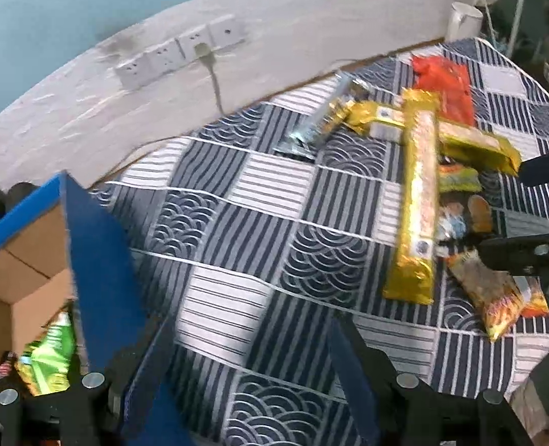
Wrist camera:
Question: Work out how far the blue-sided cardboard box at [12, 282] is from the camera's viewpoint.
Answer: 10.9 in

Question: hey which is further back, the spot at [457, 17] or the spot at [493, 200]
Answer: the spot at [457, 17]

Question: When you look at this photo, can you tell me which of the two, the spot at [273, 173] or the spot at [324, 359], is positioned farther away from the camera that took it?
Answer: the spot at [273, 173]

Question: the depth at the spot at [285, 245]?
Answer: 11.0 in

Question: What's the distance from my viewpoint to the spot at [180, 224]?
Answer: 11.7 in

